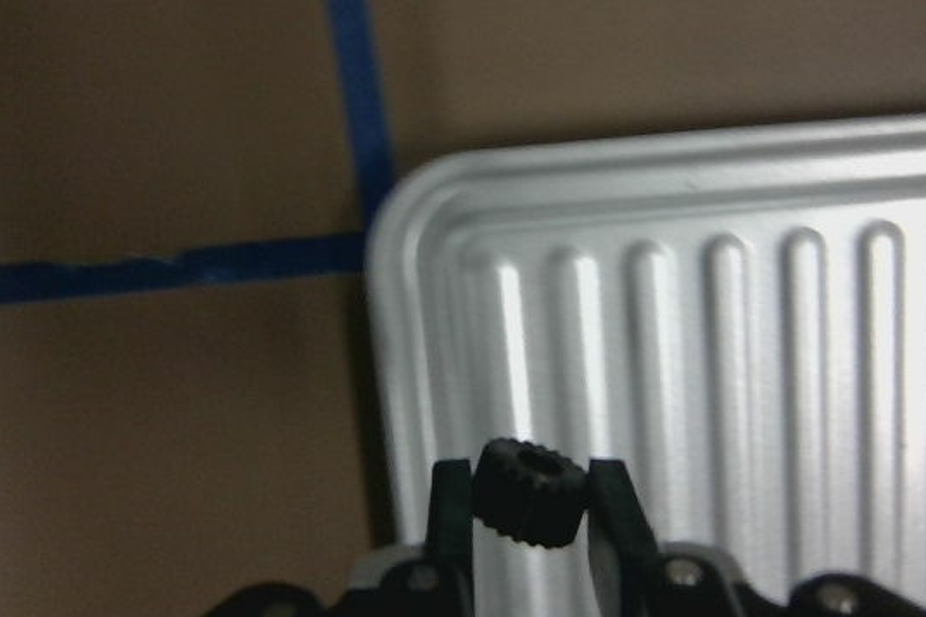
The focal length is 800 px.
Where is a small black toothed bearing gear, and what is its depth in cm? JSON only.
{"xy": [529, 489], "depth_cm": 14.1}
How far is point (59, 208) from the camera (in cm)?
20.2
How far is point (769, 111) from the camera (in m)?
0.203
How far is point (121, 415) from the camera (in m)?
0.211
